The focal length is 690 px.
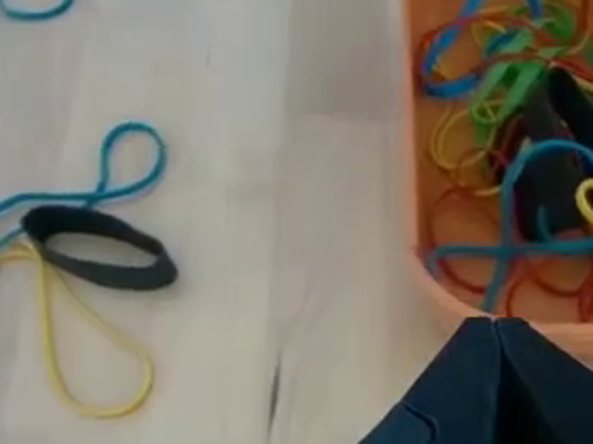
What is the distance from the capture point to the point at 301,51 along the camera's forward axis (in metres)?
0.325

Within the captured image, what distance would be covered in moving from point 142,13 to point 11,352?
166 millimetres

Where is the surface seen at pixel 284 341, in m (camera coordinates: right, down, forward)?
(-0.004, 0.046, 0.266)

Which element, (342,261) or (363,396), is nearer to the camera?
(363,396)

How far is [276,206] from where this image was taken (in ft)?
0.957

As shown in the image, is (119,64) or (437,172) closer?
(437,172)

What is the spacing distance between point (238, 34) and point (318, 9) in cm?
4.1

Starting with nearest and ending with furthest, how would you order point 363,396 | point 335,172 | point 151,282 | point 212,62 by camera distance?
1. point 363,396
2. point 151,282
3. point 335,172
4. point 212,62

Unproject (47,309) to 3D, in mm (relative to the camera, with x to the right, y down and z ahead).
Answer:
(-94, 34, 282)

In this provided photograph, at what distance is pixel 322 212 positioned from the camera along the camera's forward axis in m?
0.288

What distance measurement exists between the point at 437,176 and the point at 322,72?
0.251 ft

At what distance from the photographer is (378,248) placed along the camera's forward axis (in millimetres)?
279

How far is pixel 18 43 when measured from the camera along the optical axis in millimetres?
341

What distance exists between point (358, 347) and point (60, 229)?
0.124 meters

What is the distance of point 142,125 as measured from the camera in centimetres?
31.4

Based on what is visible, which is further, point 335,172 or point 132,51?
point 132,51

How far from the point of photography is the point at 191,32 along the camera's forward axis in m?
0.335

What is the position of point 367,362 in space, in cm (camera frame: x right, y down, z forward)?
(2.7, 5.3, 25.9)

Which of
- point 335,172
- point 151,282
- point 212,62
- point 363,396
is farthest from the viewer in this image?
point 212,62

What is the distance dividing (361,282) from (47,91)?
167mm

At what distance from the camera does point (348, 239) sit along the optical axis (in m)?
0.282

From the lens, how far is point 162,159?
305 millimetres

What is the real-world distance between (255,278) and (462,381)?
20.3cm
